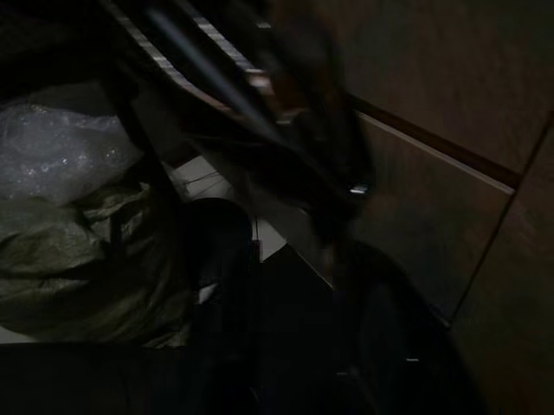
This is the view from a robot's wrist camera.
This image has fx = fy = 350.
Input: Estimate depth: the point at (3, 326). Report lengths in inches. Tell me briefly.
Output: 28.3 in, roughly.
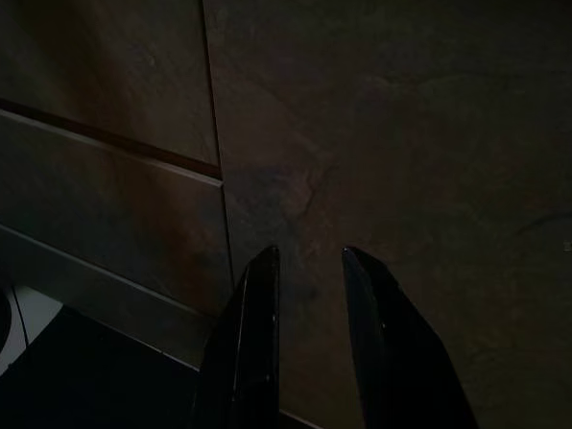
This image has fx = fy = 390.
Input: Estimate depth: the point at (406, 215). Report lengths in inches. Tell me briefly.
Output: 9.2 in, roughly.
